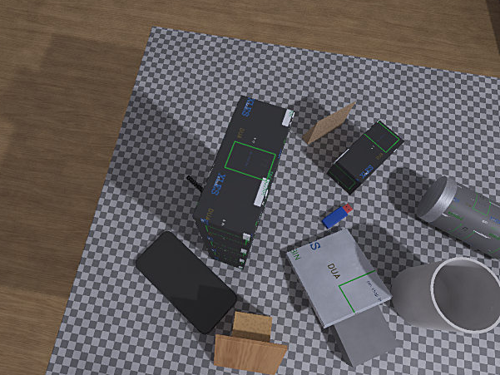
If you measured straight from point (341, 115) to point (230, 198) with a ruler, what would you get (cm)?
roughly 32.8 centimetres

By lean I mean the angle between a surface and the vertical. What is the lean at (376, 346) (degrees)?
roughly 90 deg

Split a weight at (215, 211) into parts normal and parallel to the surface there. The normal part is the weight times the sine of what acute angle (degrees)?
roughly 90 deg

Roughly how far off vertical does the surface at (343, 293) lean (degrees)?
roughly 71 deg

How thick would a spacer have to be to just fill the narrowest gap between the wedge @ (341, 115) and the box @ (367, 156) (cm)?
roughly 4.0 centimetres

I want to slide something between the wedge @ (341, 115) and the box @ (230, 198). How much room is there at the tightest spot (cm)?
roughly 11.1 centimetres

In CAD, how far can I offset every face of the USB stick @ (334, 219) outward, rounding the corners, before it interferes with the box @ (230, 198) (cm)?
roughly 8.7 centimetres

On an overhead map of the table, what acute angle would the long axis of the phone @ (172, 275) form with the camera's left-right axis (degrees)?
roughly 42 deg

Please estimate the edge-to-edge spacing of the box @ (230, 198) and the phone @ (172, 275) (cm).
roughly 1.2 centimetres

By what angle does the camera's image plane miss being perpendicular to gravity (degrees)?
roughly 19 deg

